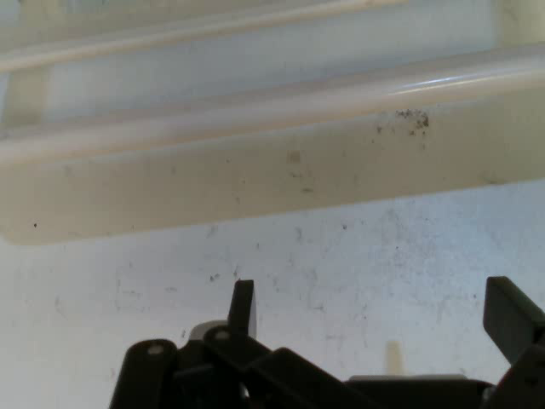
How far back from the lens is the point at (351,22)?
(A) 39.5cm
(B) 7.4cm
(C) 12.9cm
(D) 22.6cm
(A)
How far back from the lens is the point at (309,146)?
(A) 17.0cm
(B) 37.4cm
(B)
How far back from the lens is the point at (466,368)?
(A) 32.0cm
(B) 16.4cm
(A)
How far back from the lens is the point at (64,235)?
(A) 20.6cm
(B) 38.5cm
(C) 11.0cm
(B)
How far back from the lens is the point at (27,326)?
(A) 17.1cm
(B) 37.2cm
(B)
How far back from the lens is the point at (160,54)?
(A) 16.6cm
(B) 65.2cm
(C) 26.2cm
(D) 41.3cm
(D)
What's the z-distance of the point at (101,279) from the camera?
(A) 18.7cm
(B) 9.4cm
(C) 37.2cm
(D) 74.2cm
(C)
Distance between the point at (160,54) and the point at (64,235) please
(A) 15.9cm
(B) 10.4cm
(A)
